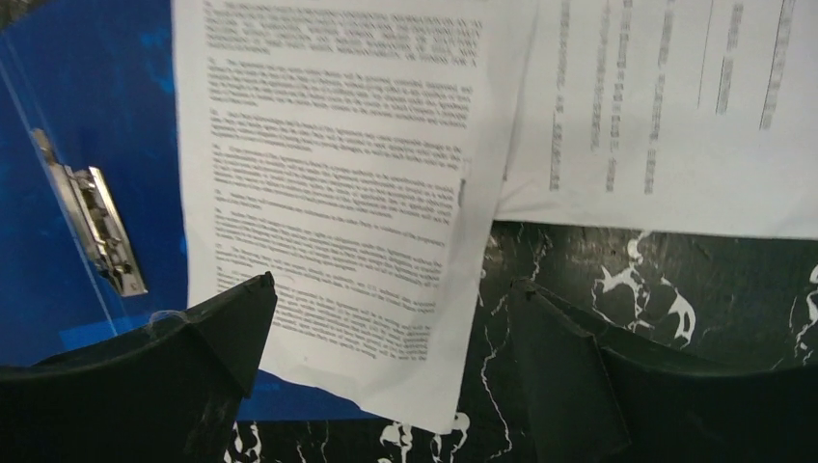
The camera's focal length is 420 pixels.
Right now, the sheet located at [347, 96] is 13.2 cm from the gripper tips.
Along the camera's viewing axis, the blue cover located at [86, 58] is 27.9 cm out.
Seen from the wrist camera, the blue cover is offset from the fingertips by 20.8 cm left.
